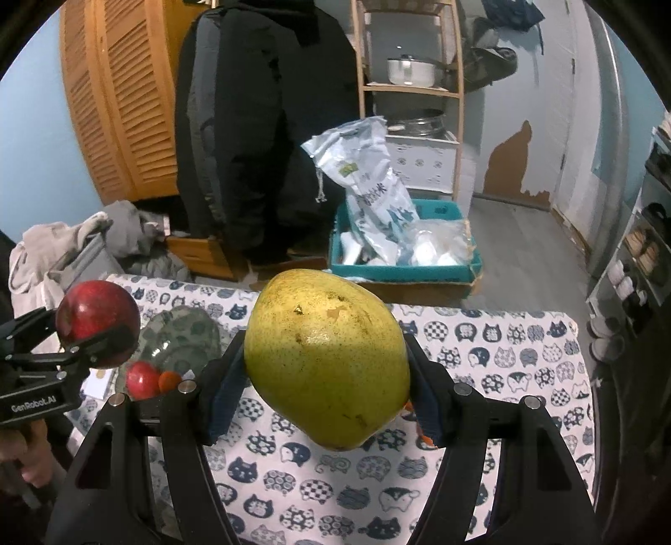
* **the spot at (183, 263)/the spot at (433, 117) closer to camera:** The spot at (433, 117).
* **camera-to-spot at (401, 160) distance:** 66.7 cm.
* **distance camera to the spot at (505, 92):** 91.0 cm.
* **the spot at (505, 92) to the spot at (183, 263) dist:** 189.5 cm.
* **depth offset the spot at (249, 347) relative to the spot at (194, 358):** -30.9 cm.
